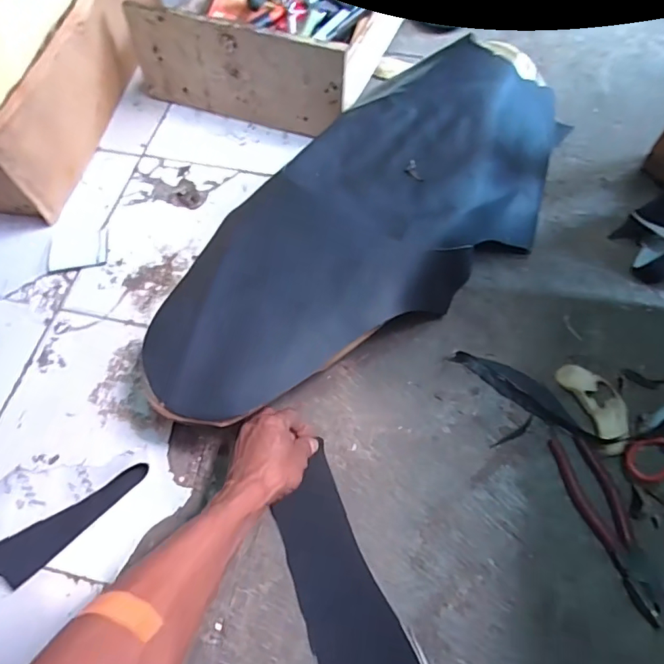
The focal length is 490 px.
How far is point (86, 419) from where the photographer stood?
1.971 ft

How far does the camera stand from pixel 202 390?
0.51 meters

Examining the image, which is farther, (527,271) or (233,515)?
(527,271)

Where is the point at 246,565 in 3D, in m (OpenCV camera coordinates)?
(-0.092, 0.253, 0.530)

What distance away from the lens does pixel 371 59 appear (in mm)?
816

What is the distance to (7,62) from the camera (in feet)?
2.01

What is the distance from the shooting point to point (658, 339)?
24.66 inches

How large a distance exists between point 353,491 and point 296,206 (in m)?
0.34

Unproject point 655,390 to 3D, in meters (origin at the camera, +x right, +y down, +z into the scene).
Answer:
(0.392, 0.071, 0.591)

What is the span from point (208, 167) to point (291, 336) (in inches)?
16.25

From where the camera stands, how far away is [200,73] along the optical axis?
782 mm

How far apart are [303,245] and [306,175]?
123 mm

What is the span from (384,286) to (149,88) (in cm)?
58.2

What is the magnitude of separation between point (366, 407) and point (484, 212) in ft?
0.96

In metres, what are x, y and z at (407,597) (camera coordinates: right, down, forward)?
(0.079, 0.276, 0.509)

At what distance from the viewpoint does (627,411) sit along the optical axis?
584 mm

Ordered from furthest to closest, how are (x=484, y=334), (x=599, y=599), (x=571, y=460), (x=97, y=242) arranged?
1. (x=97, y=242)
2. (x=484, y=334)
3. (x=571, y=460)
4. (x=599, y=599)

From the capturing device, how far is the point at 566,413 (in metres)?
0.59

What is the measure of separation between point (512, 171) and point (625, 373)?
0.30 meters

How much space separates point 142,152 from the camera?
80.9 cm

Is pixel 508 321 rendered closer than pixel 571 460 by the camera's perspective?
No

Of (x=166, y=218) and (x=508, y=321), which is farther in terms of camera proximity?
(x=166, y=218)

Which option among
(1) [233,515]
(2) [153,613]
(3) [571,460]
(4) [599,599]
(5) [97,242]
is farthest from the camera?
(5) [97,242]
